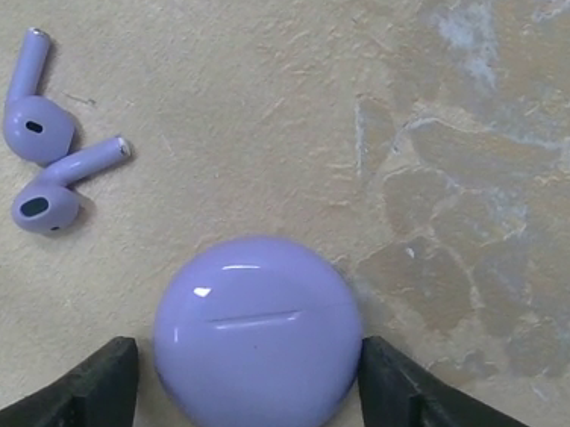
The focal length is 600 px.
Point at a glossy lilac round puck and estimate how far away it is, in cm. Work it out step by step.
Position in the image: (258, 321)
Endpoints: (155, 342), (361, 342)
Size in pixels = 361 − 155 = 206 px
Physical size ≈ 4.8 cm
Distance = focal length × physical size ÷ size in pixels = 600 × 4.8 ÷ 206 = 14.0 cm
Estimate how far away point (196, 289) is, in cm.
13.6
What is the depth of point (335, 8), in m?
0.150
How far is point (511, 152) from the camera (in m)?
0.152
